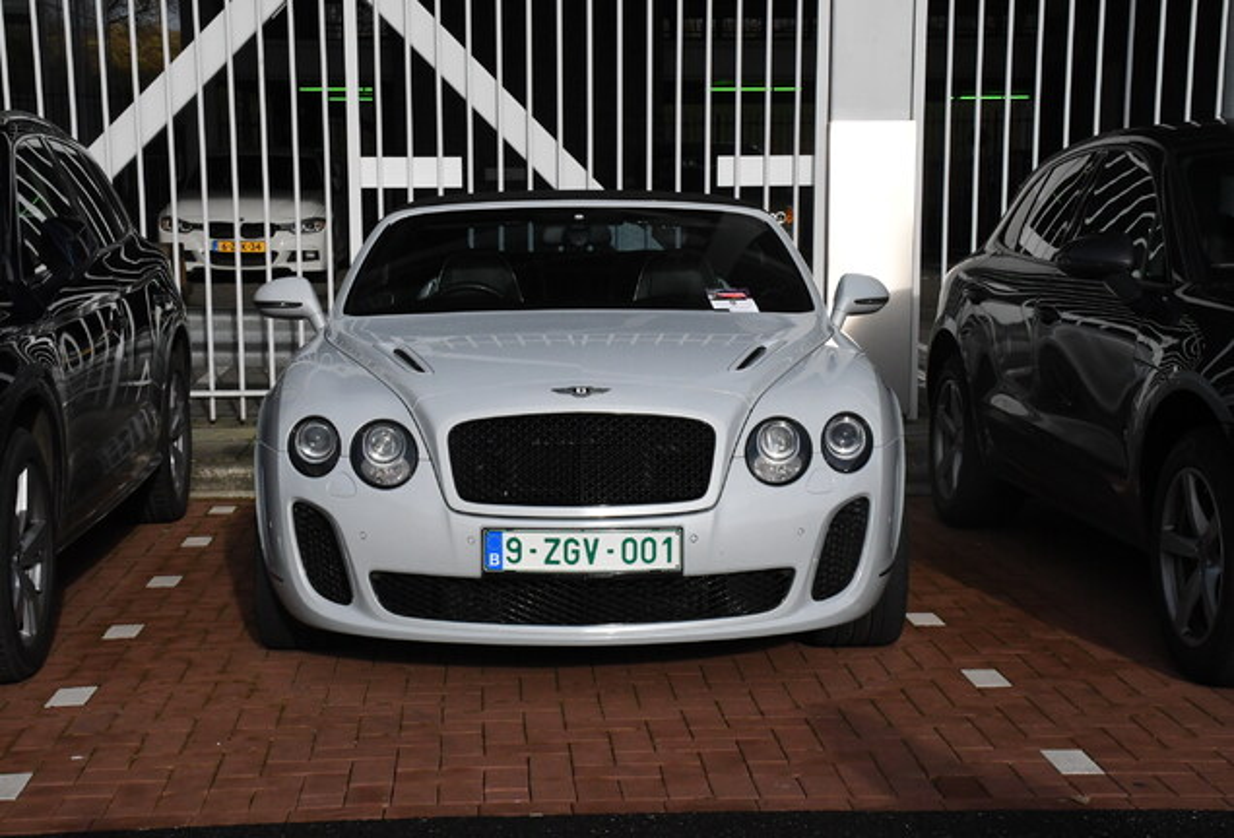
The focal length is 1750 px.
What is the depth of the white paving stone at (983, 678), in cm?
514.8
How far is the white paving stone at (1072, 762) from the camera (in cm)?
432.0
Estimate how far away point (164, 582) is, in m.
6.541
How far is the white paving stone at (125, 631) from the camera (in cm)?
578.5
